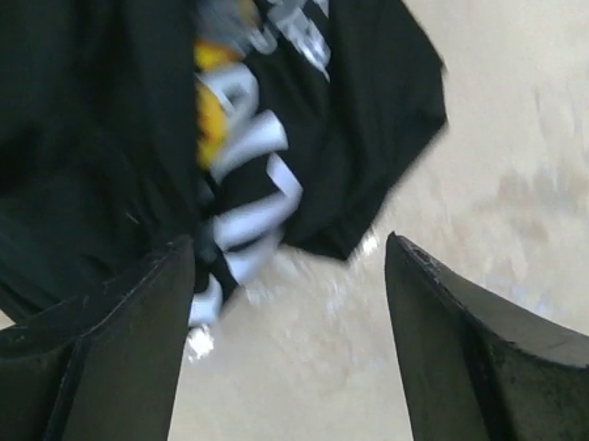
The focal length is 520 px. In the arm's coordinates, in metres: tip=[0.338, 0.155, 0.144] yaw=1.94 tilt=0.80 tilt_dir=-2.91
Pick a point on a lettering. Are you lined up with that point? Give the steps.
Lettering: pixel (216, 30)
Where the gripper would land if lowered straight down: (268, 213)
Offset right in the image: about -0.020 m
Offset up in the image: about 0.078 m
Image right, in the arm's axes = (cos(yaw), sin(yaw)) = (cos(1.94), sin(1.94)) = (-0.361, 0.933)
Image up, in the arm's axes = (-sin(yaw), cos(yaw)) = (-0.933, -0.361)
Move = offset right * image right + offset up * image up = -0.020 * (-0.361, 0.933) + 0.078 * (-0.933, -0.361) = (-0.066, -0.047) m
Target = tip + move = (0.338, 0.155) + (-0.066, -0.047) = (0.272, 0.108) m
Distance to move = sqrt((-0.066)^2 + (-0.047)^2) = 0.081 m
Lined up (within 0.02 m)? 0.081 >= 0.02, so no
